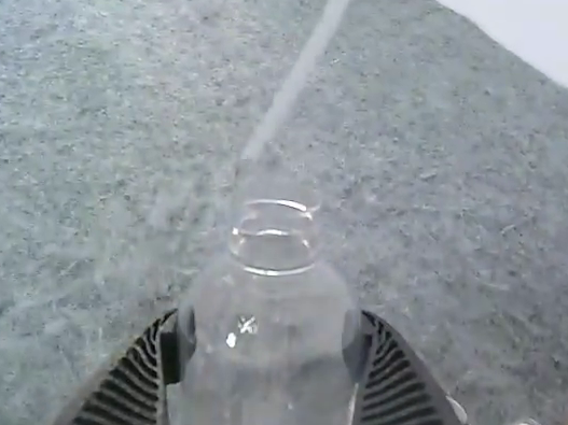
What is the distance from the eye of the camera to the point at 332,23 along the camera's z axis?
0.431 metres

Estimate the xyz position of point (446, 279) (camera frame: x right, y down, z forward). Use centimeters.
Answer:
(9.6, 3.9, 28.4)

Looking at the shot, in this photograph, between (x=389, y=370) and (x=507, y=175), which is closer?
(x=389, y=370)

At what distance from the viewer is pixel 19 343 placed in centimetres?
23.0

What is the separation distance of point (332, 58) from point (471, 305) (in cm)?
22.8

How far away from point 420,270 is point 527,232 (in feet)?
0.281

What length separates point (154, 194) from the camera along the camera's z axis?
294 millimetres

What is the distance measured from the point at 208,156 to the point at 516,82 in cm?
27.7

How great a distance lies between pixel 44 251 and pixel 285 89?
20.2cm

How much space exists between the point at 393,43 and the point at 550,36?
132 mm

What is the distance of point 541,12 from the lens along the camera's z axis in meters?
0.415

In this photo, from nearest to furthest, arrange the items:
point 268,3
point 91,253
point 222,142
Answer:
point 91,253 < point 222,142 < point 268,3

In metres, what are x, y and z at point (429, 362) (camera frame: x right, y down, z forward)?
(0.076, 0.078, 0.251)

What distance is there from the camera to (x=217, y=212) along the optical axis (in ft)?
0.958

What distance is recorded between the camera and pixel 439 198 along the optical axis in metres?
0.323

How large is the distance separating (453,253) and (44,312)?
230mm

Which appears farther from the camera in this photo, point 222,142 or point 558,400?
point 222,142

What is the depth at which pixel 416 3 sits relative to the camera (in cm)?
47.0

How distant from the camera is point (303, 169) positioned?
0.323 meters

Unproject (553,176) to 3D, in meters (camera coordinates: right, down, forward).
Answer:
(0.195, -0.026, 0.351)

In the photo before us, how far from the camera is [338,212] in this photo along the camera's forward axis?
0.304 metres

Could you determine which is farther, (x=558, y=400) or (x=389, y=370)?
(x=558, y=400)

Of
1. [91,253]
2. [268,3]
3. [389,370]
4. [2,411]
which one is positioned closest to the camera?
[389,370]
